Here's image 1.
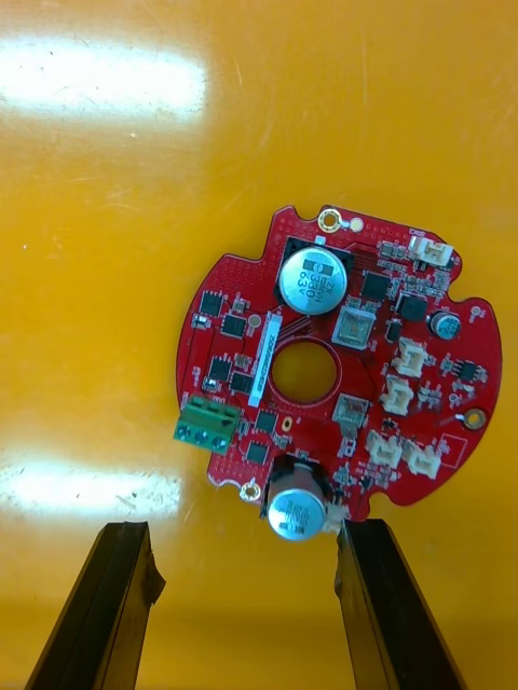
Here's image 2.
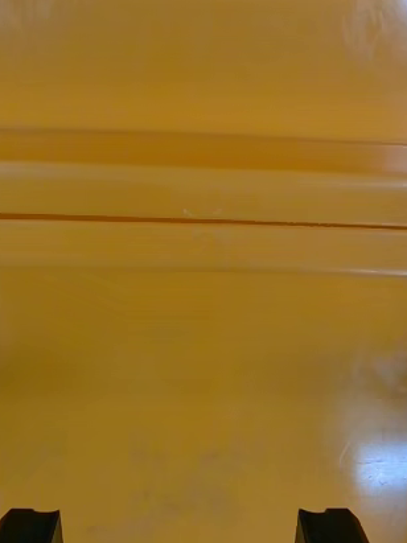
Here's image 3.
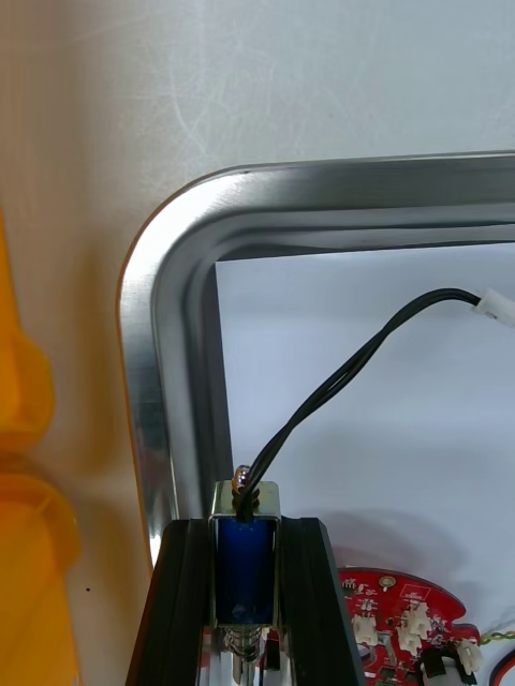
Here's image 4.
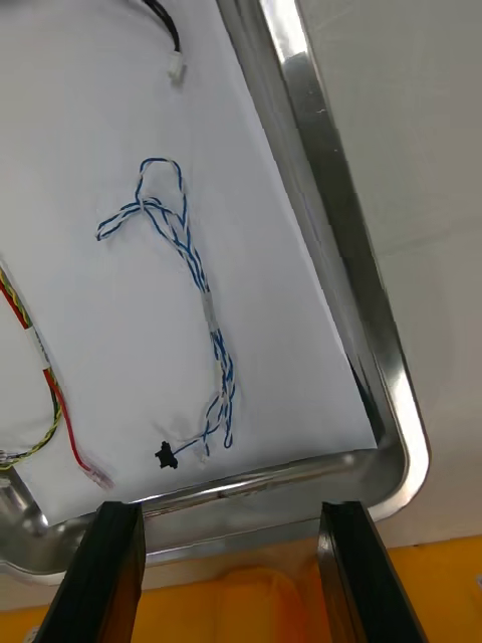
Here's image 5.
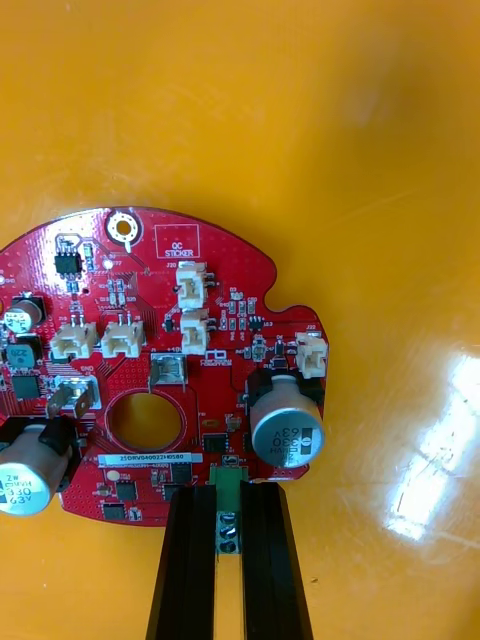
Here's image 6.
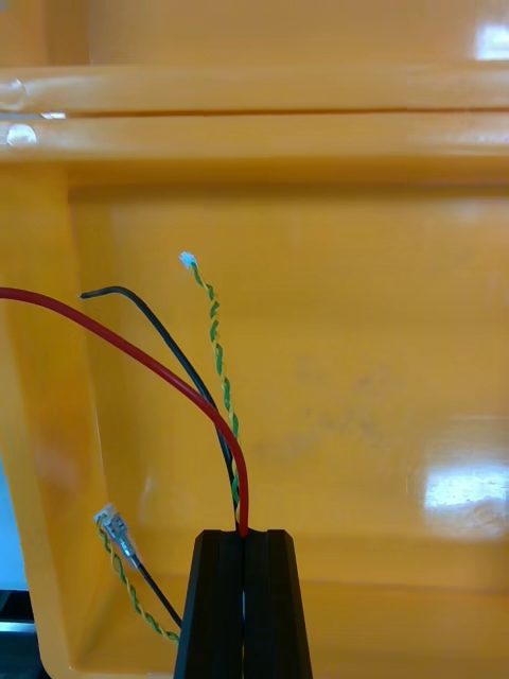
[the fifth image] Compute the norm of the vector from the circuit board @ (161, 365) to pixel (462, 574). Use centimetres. around 11.3 cm
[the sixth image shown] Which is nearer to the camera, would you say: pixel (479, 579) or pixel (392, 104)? pixel (392, 104)
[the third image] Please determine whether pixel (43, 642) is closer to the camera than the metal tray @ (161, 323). no
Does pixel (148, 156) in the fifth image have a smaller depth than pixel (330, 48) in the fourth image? yes
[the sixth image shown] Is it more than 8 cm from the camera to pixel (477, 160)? yes
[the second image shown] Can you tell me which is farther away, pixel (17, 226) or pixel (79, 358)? pixel (79, 358)
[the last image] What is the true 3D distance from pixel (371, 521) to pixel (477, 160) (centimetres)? around 22.4 cm
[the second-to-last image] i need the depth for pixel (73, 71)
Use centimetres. around 9.1 cm
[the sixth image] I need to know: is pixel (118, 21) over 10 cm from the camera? yes
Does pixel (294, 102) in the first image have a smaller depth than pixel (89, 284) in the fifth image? no
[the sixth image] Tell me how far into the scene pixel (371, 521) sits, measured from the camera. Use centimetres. around 27.6 cm
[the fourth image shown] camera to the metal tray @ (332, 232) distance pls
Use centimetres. around 14.6 cm
